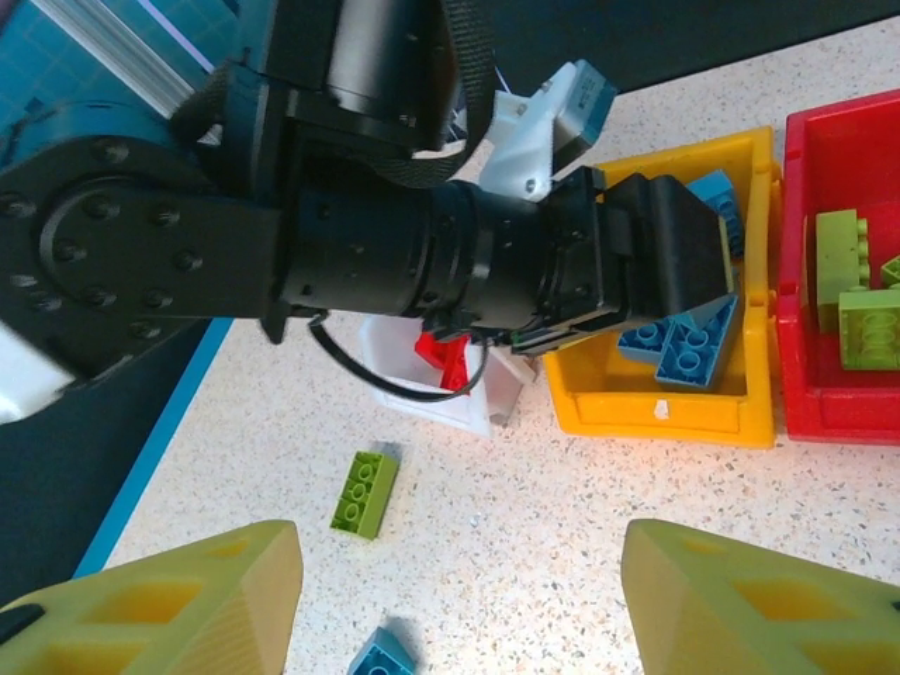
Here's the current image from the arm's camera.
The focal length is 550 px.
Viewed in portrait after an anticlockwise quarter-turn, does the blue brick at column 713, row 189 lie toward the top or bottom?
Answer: top
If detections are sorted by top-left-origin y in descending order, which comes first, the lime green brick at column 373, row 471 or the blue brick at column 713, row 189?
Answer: the lime green brick
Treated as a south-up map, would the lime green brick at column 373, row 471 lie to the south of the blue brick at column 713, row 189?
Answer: no
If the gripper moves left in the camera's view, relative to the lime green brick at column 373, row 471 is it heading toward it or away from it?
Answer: toward it
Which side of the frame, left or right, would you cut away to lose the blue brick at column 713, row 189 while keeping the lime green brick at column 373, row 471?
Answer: right
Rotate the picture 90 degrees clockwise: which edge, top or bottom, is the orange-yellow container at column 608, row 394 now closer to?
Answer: bottom
